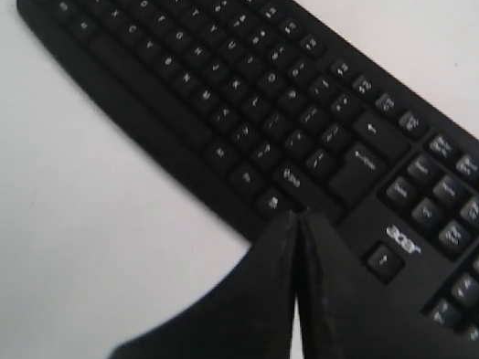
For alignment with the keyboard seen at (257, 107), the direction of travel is left.
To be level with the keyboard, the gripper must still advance 180 mm.
